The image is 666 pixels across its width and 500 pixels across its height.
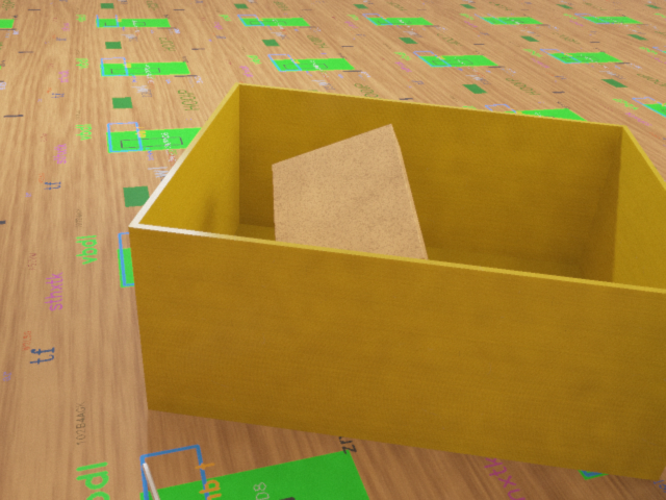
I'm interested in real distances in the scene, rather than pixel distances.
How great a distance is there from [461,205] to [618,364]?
1.019 feet

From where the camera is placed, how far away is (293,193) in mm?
583

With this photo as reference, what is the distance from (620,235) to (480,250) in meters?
0.17

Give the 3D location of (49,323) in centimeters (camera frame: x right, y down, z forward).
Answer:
(-26.0, 6.7, 61.0)

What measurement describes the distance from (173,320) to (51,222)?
0.35 metres

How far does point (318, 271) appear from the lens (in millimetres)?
442

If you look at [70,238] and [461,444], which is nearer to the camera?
[461,444]

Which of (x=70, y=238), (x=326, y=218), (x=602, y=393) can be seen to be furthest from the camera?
(x=70, y=238)

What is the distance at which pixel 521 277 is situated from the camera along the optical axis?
0.43 metres

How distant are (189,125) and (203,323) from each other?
23.82 inches

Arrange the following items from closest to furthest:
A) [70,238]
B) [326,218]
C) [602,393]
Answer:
[602,393], [326,218], [70,238]

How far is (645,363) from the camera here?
0.45m

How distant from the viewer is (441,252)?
0.76 m

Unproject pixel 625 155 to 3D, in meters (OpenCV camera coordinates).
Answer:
(0.285, -0.092, 0.648)

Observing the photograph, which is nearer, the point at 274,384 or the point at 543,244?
the point at 274,384

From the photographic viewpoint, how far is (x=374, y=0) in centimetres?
184.1

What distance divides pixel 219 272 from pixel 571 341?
0.796 feet

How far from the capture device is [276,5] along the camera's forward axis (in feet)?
5.60

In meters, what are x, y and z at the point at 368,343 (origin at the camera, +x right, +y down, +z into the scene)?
(0.025, 0.066, 0.469)

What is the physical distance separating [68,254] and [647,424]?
0.57 meters

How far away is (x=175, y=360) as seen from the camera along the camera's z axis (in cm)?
50.0

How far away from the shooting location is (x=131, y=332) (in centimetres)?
60.8

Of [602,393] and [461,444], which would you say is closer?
[602,393]
